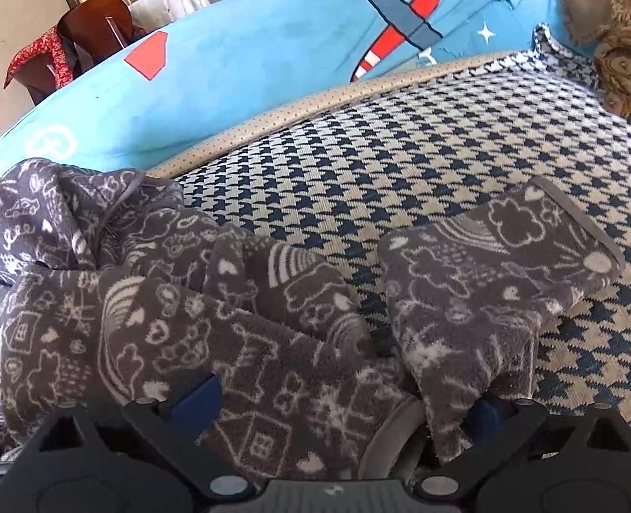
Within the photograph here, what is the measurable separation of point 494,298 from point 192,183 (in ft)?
1.052

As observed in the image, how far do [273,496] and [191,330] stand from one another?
132 mm

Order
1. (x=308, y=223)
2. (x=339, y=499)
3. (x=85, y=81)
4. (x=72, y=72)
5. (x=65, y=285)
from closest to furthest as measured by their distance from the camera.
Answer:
(x=339, y=499) → (x=65, y=285) → (x=308, y=223) → (x=85, y=81) → (x=72, y=72)

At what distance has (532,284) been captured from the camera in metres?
0.146

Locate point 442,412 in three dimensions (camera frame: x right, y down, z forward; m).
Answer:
(0.041, 0.050, 0.103)

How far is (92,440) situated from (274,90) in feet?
1.339

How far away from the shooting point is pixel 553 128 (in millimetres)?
264

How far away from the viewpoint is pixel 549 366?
146 millimetres

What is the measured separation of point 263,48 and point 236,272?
30.1 centimetres

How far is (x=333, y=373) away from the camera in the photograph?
0.464ft

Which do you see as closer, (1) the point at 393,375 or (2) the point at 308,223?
(1) the point at 393,375

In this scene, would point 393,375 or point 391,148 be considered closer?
point 393,375

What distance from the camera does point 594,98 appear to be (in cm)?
29.1

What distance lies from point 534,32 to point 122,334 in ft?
1.936

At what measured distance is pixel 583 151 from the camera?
0.234 meters

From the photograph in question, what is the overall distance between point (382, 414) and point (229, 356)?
0.080m

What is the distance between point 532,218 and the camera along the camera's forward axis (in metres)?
0.192

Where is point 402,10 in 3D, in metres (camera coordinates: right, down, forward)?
(0.102, -0.311, 0.362)

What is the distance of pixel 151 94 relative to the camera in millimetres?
372

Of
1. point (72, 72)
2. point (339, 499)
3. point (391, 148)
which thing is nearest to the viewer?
point (339, 499)

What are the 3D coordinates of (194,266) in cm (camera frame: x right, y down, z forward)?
(-7.4, 0.5, 21.2)

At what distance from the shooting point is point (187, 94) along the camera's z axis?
0.381m
